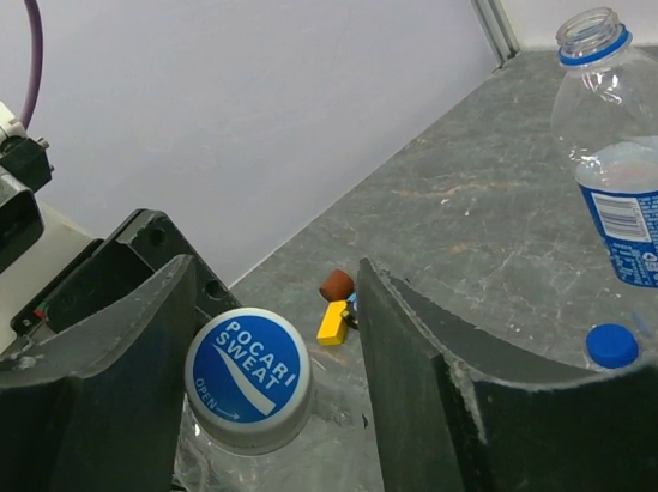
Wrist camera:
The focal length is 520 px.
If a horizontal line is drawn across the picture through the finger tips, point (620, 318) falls below it.
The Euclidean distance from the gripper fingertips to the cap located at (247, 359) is 1.5 inches.
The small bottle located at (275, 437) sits 2.0 inches from the gripper's fingertips.
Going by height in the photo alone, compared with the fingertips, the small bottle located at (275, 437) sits lower.
